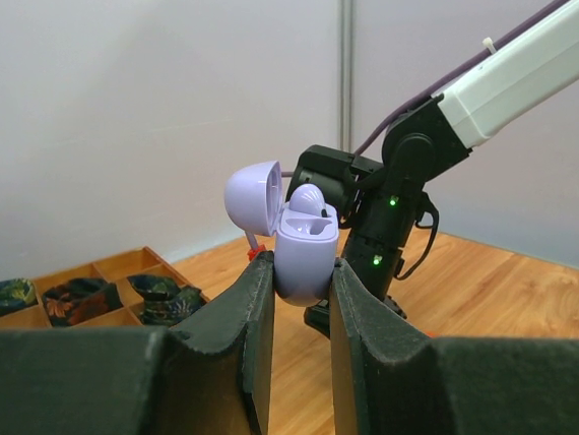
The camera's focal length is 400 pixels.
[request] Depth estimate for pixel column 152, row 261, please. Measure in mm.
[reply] around 659 millimeters
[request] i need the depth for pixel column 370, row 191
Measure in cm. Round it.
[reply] around 37 centimeters
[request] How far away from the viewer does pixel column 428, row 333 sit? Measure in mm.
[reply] around 511 millimeters
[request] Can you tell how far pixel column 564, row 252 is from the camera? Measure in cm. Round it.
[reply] around 74 centimeters
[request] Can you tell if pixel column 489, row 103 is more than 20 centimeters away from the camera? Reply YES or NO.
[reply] YES
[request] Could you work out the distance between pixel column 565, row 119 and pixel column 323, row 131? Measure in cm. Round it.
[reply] around 51 centimeters
